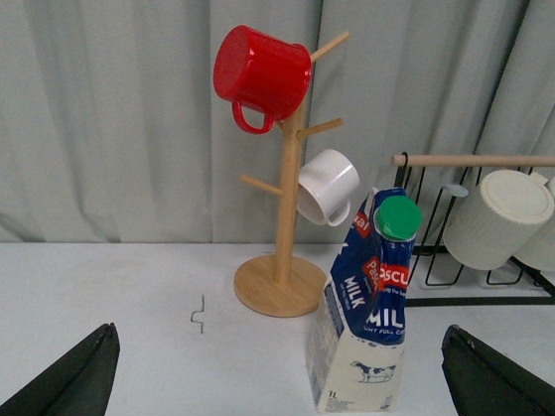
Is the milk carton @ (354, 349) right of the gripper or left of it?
right
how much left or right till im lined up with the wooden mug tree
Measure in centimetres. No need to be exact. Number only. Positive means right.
+5
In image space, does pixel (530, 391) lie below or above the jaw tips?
below
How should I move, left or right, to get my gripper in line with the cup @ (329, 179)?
right
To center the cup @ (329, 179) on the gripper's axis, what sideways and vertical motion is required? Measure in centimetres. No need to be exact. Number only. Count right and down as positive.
(+10, +9)
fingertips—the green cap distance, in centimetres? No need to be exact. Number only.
20
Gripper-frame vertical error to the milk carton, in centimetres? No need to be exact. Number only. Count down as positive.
+15
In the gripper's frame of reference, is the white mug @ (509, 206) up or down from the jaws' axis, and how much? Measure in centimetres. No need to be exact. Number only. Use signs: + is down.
+10
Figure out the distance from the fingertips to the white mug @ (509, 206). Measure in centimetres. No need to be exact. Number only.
41
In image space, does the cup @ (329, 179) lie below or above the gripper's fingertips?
above
